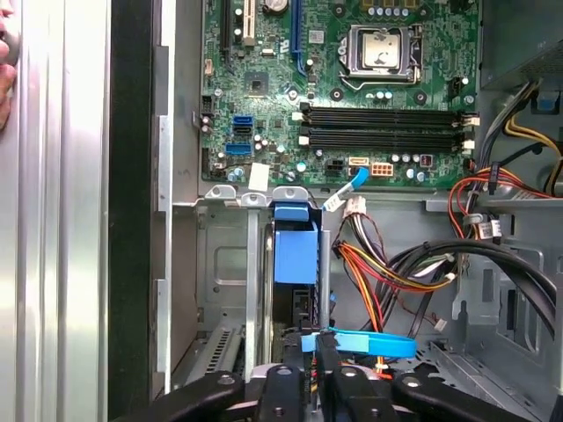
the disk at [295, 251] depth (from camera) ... 176 mm
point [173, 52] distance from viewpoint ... 164 mm
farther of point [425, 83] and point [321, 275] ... point [425, 83]
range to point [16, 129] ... 330 mm
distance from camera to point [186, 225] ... 289 mm
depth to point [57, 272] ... 333 mm
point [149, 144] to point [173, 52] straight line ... 46 mm
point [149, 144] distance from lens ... 158 mm
